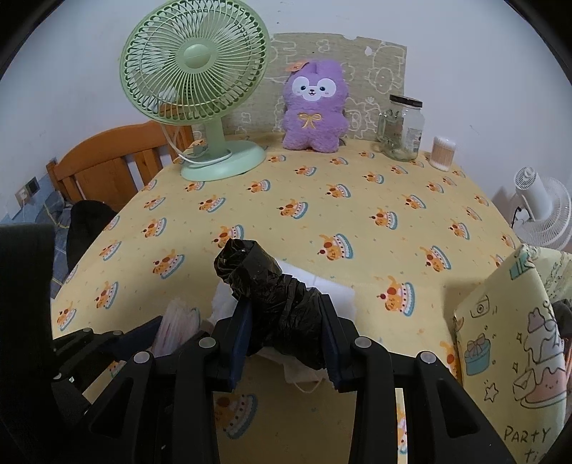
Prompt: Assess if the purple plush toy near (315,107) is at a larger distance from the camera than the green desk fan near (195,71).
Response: yes

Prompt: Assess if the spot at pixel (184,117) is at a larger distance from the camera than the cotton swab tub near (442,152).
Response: no

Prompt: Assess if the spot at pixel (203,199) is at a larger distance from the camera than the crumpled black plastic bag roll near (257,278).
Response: yes

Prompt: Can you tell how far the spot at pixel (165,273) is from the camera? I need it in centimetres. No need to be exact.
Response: 21

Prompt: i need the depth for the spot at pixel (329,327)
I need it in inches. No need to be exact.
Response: 4

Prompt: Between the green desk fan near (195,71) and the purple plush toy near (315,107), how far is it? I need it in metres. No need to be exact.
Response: 0.24

